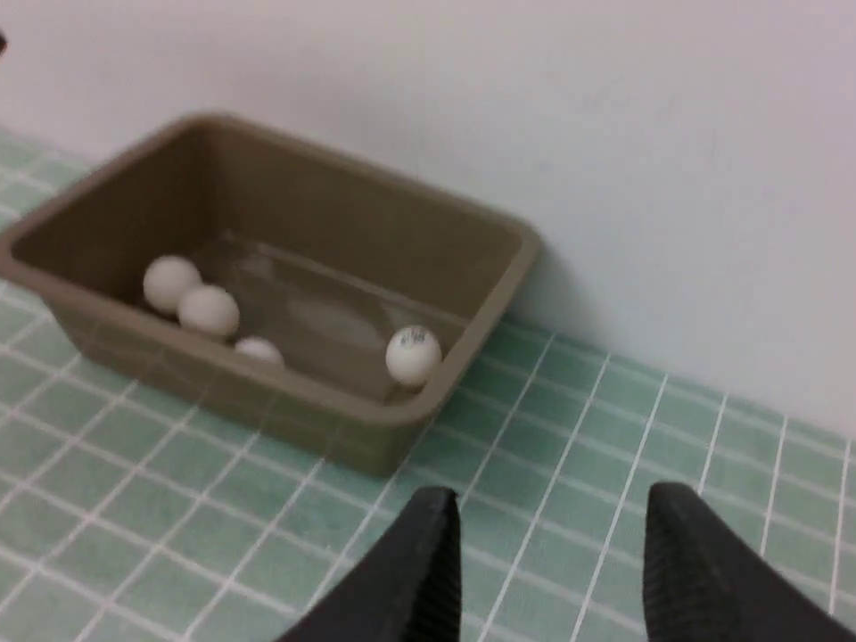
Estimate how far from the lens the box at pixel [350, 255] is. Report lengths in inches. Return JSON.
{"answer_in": 25.9}

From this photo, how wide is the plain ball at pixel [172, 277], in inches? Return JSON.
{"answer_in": 1.7}

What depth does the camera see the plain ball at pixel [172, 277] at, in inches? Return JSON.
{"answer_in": 23.5}

